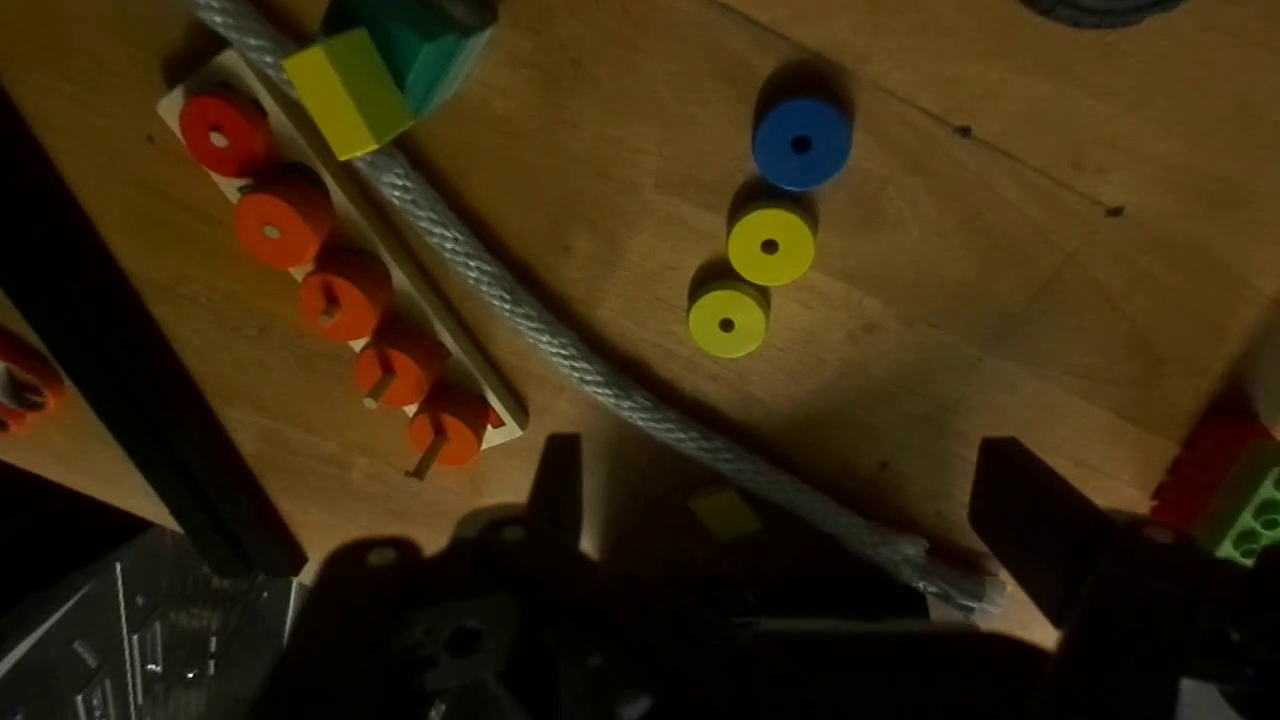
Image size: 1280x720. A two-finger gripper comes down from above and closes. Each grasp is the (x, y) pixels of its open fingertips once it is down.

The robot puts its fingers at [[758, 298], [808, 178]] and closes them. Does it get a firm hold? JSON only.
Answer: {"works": false, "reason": "blocked"}

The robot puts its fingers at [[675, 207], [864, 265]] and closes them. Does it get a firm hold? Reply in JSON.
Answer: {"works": true}

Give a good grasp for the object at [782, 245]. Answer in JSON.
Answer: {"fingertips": [[701, 233], [841, 241]]}

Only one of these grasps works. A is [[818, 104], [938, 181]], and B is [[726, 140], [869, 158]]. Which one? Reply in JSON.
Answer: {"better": "B", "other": "finger_hits_object"}

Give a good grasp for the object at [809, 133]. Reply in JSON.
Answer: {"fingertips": [[722, 143], [881, 134]]}

